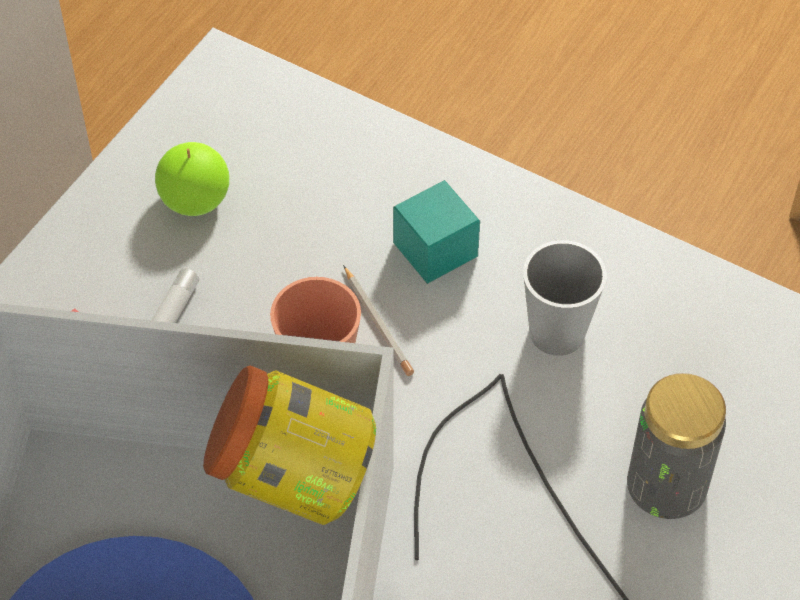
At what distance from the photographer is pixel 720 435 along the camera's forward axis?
135.4cm

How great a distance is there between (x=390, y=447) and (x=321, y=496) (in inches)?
6.66

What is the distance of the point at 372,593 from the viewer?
4.529 ft

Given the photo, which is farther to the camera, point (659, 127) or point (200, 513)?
point (659, 127)

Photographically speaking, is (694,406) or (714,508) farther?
(714,508)

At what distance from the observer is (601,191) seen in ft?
7.92

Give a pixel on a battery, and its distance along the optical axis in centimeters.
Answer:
(177, 296), 153.1 centimeters

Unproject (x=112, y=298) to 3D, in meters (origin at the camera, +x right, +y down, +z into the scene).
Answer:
(-0.243, -0.001, 1.551)

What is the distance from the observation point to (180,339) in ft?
4.38

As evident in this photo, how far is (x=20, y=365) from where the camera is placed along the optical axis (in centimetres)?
139.5

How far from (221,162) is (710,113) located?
1.09m

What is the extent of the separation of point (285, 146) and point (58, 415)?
346mm

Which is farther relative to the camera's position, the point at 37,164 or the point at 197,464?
the point at 37,164

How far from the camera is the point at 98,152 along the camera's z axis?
245.0 cm

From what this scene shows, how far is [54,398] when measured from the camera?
1.43 metres

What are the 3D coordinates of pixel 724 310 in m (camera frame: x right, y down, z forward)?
(0.273, 0.009, 1.545)

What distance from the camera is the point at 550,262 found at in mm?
1495

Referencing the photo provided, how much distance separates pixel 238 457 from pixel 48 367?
236 mm
